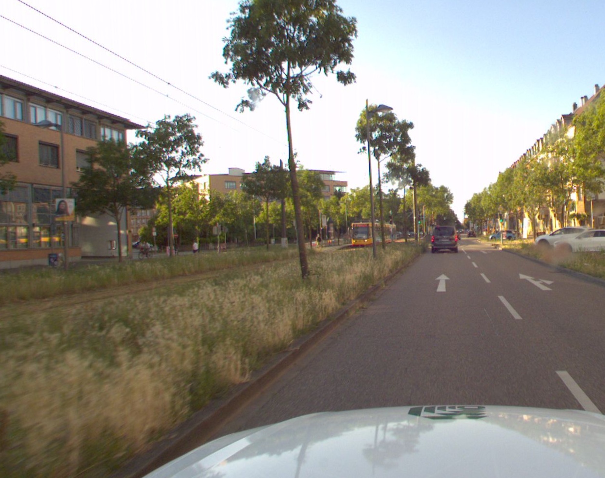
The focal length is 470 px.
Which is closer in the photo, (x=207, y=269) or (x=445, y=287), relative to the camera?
(x=445, y=287)

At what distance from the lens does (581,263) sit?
562 inches

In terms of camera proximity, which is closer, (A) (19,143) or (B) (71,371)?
(B) (71,371)

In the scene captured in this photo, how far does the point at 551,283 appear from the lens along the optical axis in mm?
11895

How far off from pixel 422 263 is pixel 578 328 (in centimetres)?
1561

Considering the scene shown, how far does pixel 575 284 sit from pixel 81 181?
123ft

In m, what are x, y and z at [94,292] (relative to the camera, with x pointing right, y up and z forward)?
(-6.20, -1.66, 17.71)

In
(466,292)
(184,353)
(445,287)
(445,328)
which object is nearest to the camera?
(184,353)

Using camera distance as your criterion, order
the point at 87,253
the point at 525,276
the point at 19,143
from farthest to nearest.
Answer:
the point at 87,253 > the point at 19,143 > the point at 525,276

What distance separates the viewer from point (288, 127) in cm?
1140

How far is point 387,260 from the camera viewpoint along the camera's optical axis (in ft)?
56.4

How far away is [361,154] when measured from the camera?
23.1 meters

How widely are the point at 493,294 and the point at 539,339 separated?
472 cm

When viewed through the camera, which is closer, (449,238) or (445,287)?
(445,287)

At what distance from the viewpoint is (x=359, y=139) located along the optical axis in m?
23.4

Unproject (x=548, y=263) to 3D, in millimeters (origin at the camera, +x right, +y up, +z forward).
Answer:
(10265, -1081, 17851)

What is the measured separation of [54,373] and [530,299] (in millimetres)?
8411

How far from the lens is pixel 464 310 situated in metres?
8.43

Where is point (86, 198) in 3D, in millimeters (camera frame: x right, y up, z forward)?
(-14928, 3013, 40917)

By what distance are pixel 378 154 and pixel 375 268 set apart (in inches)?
435

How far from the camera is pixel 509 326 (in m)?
6.76

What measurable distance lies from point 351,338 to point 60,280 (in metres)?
13.2

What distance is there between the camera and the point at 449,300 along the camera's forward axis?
975 centimetres
